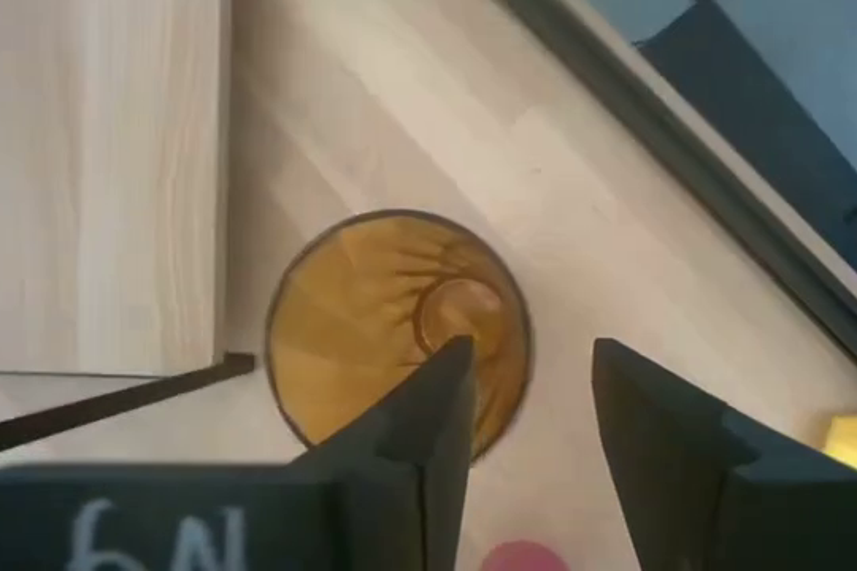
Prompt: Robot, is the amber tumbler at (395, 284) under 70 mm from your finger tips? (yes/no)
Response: no

